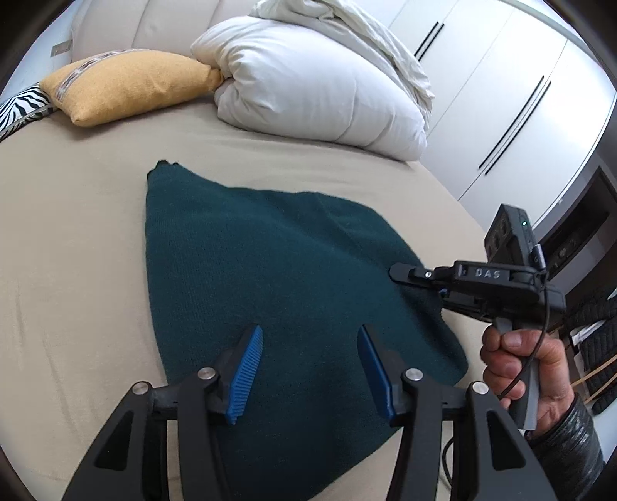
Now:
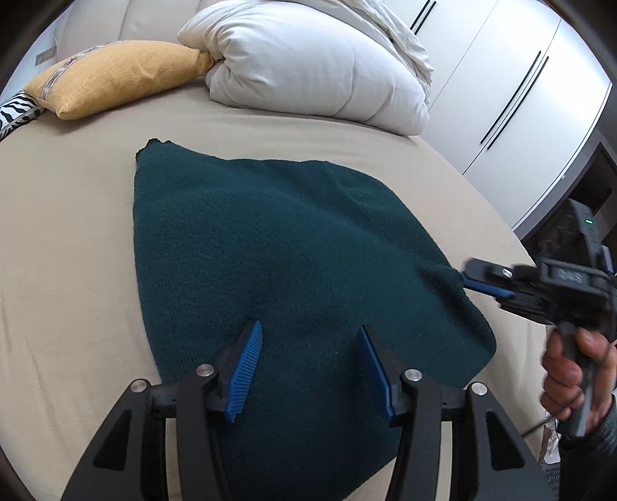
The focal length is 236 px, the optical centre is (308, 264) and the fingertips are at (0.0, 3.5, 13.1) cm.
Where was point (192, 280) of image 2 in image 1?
[197, 292]
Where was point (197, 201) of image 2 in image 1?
[202, 224]
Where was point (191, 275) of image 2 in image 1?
[196, 287]
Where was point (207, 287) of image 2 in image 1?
[210, 298]
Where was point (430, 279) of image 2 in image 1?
[410, 300]
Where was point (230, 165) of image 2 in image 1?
[231, 193]
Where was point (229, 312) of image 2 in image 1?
[230, 319]
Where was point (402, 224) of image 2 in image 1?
[387, 249]
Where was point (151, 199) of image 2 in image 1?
[160, 220]
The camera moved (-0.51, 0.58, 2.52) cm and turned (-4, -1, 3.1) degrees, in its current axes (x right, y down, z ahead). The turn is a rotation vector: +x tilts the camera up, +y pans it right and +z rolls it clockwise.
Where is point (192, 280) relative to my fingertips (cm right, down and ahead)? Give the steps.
Same point in image 1: (197, 292)
Lens distortion: small
Corrected for the turn = (197, 292) rotated by (4, 1, -3.1) degrees = (204, 281)
Disparity in x = 204 - 192 = 12 px
Pixels from centre = 204 - 308 = -104 px
Depth = (focal length * move right - pixels from centre * move ahead) / disparity = (236 * (-0.51) - (-104) * 2.52) / 12 = (-120.36 - (-262.08)) / 12 = 141.72 / 12 = 11.8 cm
Right of the camera ~ -6.4 cm
Down from the camera ~ 0.9 cm
From the fingertips = (right, down, depth) - fingertips = (-6.4, 0.9, 11.8) - (0.0, 3.5, 13.1) = (-6.4, -2.6, -1.3) cm
Between the fingers? no
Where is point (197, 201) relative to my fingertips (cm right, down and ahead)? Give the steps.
Same point in image 1: (202, 224)
Lens distortion: too large to triangulate
Depth ~ 14.9 cm
Right of the camera ~ -7.9 cm
Down from the camera ~ -4.4 cm
From the fingertips = (right, down, depth) - fingertips = (-7.9, -4.4, 14.9) - (0.0, 3.5, 13.1) = (-7.9, -7.9, 1.8) cm
Between the fingers? no
